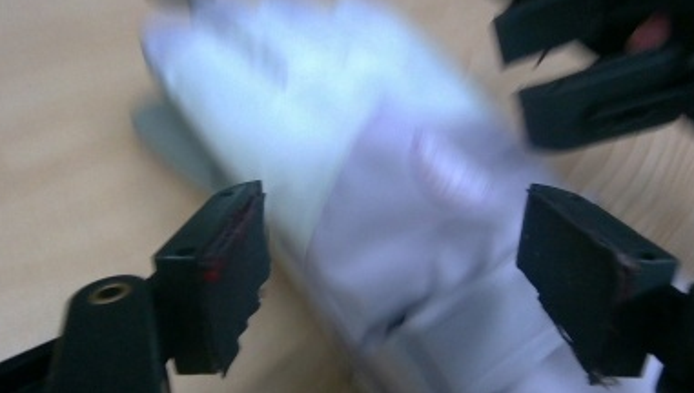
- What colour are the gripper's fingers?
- The gripper's fingers are black.
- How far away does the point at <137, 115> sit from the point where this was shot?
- 20.2 centimeters
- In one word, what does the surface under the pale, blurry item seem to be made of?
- Wood
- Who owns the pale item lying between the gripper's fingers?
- Can't tell from the photo.
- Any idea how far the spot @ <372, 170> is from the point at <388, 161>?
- 0.5 centimeters
